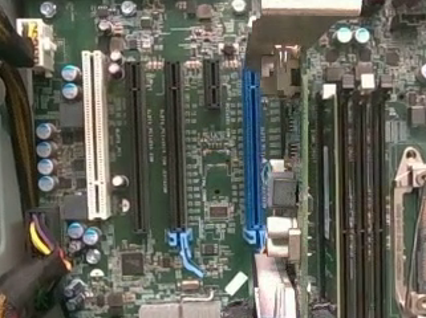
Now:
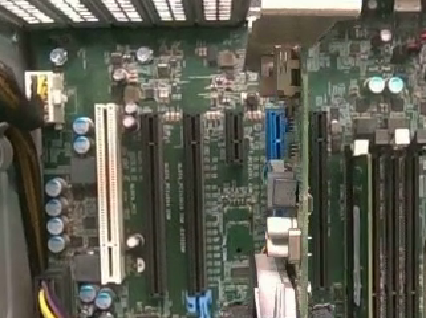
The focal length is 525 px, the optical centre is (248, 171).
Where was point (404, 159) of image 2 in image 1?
[371, 106]
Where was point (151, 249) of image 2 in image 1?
[135, 189]
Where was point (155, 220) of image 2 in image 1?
[139, 162]
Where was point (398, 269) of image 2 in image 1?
[367, 209]
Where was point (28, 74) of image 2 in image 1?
[20, 21]
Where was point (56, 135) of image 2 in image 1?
[46, 83]
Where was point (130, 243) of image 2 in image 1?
[116, 182]
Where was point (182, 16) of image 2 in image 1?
out of view
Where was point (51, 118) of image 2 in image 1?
[41, 63]
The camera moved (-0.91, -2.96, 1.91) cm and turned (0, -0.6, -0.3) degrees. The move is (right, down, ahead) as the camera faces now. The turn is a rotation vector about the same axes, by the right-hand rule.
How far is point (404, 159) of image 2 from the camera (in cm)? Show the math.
Match in image 1: (371, 106)
Lens distortion: small
With the camera's turn undone = (371, 106) rotated by (0, 0.6, 0.3) degrees = (377, 106)
Disparity in y = 106 − 159 = -53 px
Pixels from centre = 106 − 171 = -65 px
Depth = (focal length × move down − pixels from centre × move ahead) / disparity = (525 × (-2.96) − (-65) × 1.91) / (-53) = (-1554 − (-124.15)) / (-53) = -1429.85 / (-53) = 27.0 cm
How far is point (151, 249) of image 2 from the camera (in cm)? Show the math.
Match in image 1: (135, 189)
Lens distortion: small
With the camera's turn undone = (135, 189) rotated by (0, 0.6, 0.3) degrees = (141, 188)
Disparity in y = 188 − 249 = -61 px
Pixels from centre = 188 − 171 = 17 px
Depth = (focal length × move down − pixels from centre × move ahead) / disparity = (525 × (-2.96) − 17 × 1.91) / (-61) = (-1554 − 32.47) / (-61) = -1586.47 / (-61) = 26.0 cm
